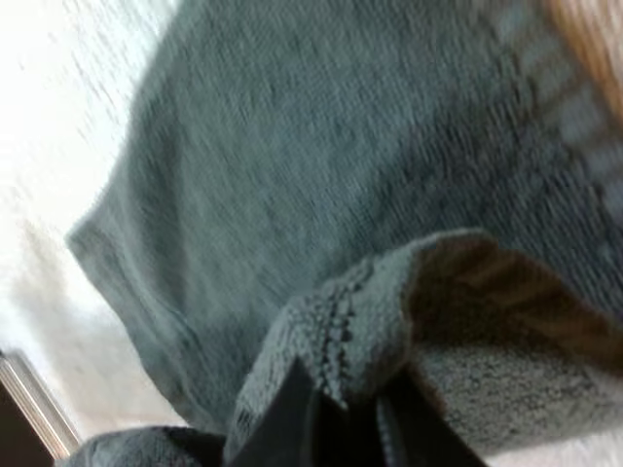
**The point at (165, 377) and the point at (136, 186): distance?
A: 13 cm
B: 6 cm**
A

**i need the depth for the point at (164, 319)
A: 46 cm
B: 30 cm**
B

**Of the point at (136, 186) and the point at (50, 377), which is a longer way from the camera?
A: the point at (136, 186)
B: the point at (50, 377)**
B

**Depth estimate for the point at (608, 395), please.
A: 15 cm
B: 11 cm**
A

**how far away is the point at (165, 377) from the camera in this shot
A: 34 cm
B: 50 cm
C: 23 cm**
A

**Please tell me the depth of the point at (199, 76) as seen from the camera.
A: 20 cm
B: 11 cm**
A

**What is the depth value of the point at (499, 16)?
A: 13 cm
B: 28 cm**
A

